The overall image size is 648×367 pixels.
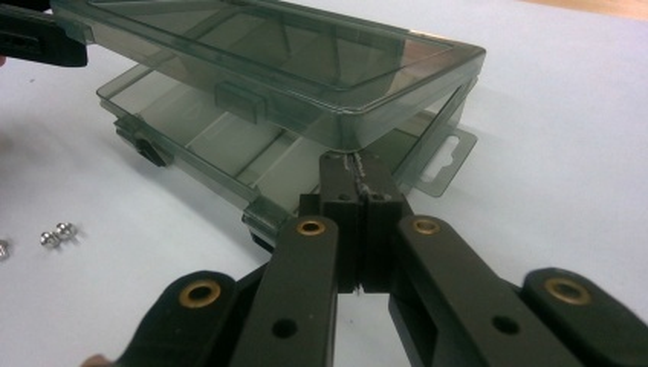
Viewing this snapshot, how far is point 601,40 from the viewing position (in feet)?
0.80

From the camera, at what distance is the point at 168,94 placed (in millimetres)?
202

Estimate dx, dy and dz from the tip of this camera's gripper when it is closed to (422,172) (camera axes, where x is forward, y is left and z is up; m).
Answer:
(0.037, -0.036, 0.012)

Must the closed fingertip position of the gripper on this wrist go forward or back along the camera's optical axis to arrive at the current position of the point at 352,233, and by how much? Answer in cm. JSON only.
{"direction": "back", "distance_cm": 3.0}

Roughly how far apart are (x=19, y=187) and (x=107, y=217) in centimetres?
8.5

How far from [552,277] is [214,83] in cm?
11.6

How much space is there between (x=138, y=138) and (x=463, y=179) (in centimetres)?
19.0

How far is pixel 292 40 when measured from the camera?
0.733 ft

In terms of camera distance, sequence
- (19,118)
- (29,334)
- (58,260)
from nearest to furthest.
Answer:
(29,334)
(58,260)
(19,118)

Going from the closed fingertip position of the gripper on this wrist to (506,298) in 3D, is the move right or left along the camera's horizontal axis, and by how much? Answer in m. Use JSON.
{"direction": "right", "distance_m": 0.021}

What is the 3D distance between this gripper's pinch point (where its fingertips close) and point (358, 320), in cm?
6.4

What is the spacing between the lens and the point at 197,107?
21.9 centimetres

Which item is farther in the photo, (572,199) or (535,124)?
(535,124)

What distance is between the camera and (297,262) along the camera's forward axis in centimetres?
6.4

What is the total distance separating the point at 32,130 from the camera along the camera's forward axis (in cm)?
26.7

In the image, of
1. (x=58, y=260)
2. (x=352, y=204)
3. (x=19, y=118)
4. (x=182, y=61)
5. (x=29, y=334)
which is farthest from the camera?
(x=19, y=118)

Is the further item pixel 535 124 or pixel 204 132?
pixel 535 124

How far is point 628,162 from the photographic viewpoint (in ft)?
0.58

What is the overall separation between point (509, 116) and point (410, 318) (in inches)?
7.21

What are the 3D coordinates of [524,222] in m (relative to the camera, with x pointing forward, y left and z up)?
(0.165, -0.101, -0.020)

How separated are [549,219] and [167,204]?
0.21 metres

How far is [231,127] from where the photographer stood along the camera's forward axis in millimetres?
187

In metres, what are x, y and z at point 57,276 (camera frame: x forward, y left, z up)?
(0.180, 0.145, -0.051)

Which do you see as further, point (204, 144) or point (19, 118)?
point (19, 118)

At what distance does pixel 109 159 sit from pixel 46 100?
12.6cm

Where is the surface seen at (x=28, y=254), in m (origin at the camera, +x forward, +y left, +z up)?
(0.192, 0.172, -0.042)

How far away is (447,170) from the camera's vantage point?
0.15m
